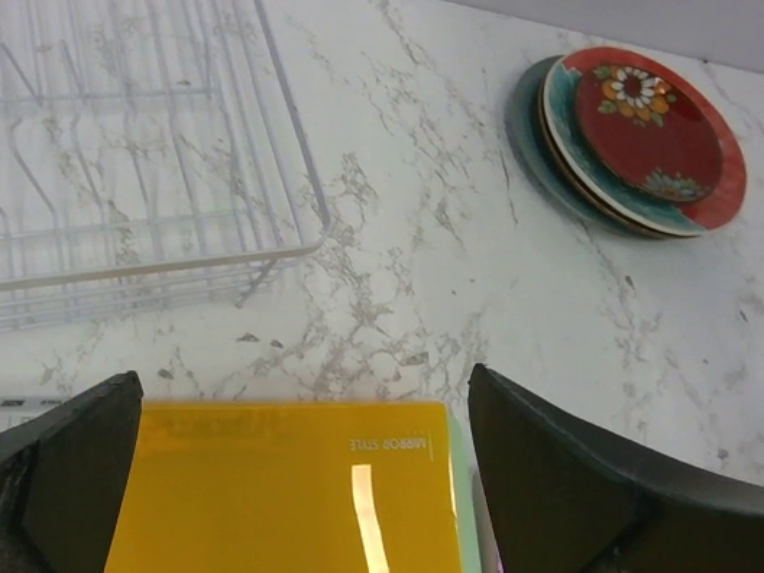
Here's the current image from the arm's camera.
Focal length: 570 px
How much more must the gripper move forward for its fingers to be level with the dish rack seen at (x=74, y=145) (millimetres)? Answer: 284 mm
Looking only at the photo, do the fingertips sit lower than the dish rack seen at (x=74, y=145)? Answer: Yes
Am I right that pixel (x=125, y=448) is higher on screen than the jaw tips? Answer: No
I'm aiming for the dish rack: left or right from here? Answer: Left
